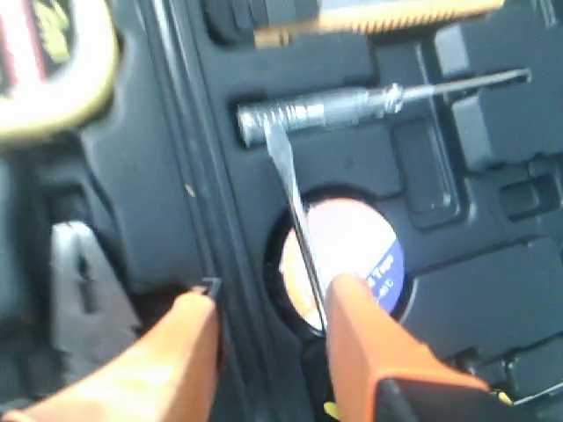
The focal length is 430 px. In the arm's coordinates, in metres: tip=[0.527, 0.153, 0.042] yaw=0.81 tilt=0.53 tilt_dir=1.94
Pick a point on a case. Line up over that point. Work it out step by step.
Case: at (493, 281)
Where the gripper would land: (255, 295)
Gap right in the picture ≈ 0.099 m
Gap up in the picture ≈ 0.005 m
Picture right, in the arm's axes = (cos(yaw), sin(yaw)) = (cos(0.81), sin(0.81)) = (0.689, 0.724)
Picture up, in the arm's axes = (-sin(yaw), cos(yaw)) = (-0.724, 0.689)
Move = gap right · picture right + gap up · picture up = 0.099 · (0.689, 0.724) + 0.005 · (-0.724, 0.689) = (0.065, 0.075) m
Goal = tip + move = (0.527, 0.153) + (0.065, 0.075) = (0.592, 0.228) m
Length of the move = √(0.065² + 0.075²) = 0.099 m
Lined up already (within 0.02 m)? 0.099 ≥ 0.02, so no
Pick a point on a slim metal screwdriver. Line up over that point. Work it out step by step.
Slim metal screwdriver: at (334, 109)
Where the gripper would land: (255, 295)
Gap right in the picture ≈ 0.029 m
Gap up in the picture ≈ 0.069 m
Picture right, in the arm's axes = (cos(yaw), sin(yaw)) = (cos(0.81), sin(0.81)) = (0.689, 0.724)
Picture up, in the arm's axes = (-sin(yaw), cos(yaw)) = (-0.724, 0.689)
Move = gap right · picture right + gap up · picture up = 0.029 · (0.689, 0.724) + 0.069 · (-0.724, 0.689) = (-0.030, 0.069) m
Goal = tip + move = (0.527, 0.153) + (-0.030, 0.069) = (0.497, 0.222) m
Length of the move = √((-0.030)² + 0.069²) = 0.075 m
Lined up already (within 0.02 m)? 0.075 ≥ 0.02, so no
